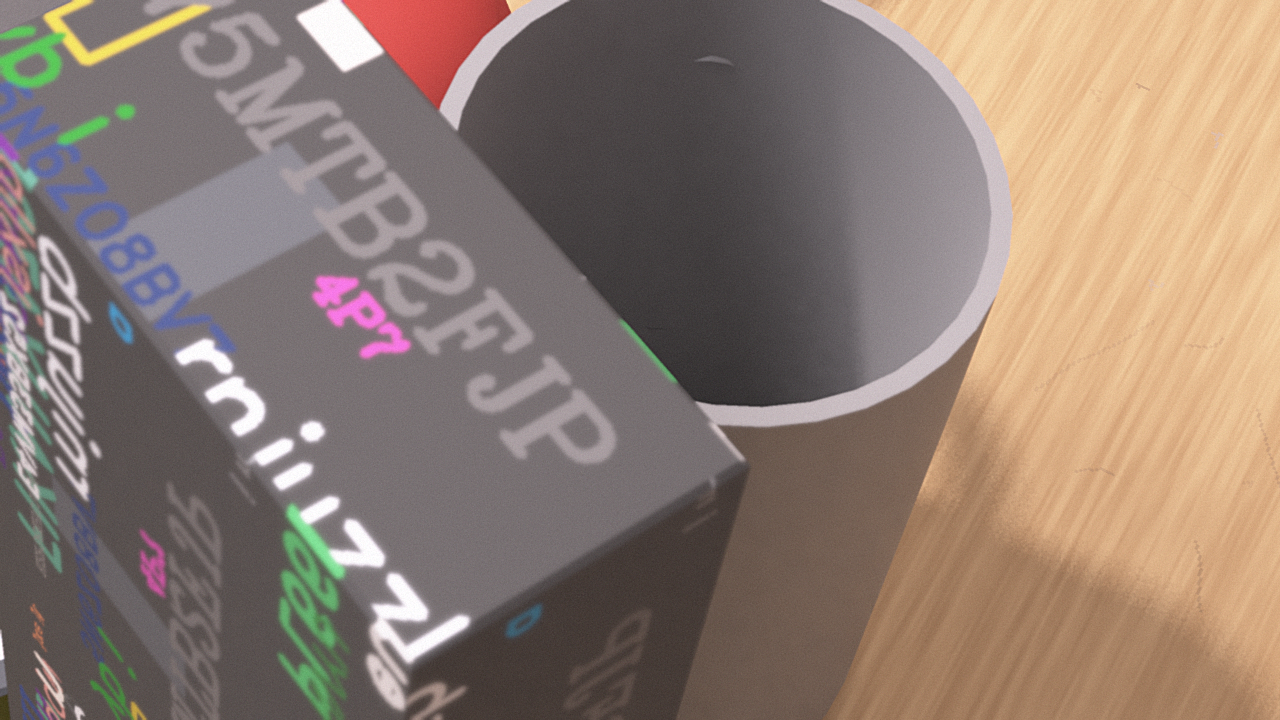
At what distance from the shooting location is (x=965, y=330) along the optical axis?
0.383 meters

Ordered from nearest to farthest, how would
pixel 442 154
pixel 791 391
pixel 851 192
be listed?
pixel 442 154, pixel 851 192, pixel 791 391

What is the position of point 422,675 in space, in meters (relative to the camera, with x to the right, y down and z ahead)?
(-0.020, 0.029, 0.267)

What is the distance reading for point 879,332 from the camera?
450 millimetres

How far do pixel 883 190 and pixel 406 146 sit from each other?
0.482 feet

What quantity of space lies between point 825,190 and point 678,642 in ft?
0.487

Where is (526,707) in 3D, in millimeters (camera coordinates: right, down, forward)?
(-12, 35, 292)

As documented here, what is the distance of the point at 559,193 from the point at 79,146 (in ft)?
0.527

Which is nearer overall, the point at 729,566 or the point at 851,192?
the point at 729,566

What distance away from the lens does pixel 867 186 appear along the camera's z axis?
43.4 cm

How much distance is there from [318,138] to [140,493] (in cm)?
4.4

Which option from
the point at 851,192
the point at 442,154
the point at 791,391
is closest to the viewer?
the point at 442,154

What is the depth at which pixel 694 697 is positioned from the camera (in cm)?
43.2

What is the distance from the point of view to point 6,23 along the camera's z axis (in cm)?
53.3

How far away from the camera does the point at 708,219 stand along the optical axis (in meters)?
0.460

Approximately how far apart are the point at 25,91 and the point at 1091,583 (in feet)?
0.832

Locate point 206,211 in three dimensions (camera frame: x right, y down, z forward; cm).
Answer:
(-4.4, -1.5, 29.0)

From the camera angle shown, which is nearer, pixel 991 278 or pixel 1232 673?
pixel 991 278

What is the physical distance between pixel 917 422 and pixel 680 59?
0.239 ft

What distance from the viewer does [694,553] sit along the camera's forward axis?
29.0 cm

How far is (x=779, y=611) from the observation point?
41.6cm

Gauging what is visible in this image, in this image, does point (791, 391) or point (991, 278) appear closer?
point (991, 278)

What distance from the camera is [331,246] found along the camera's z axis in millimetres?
290
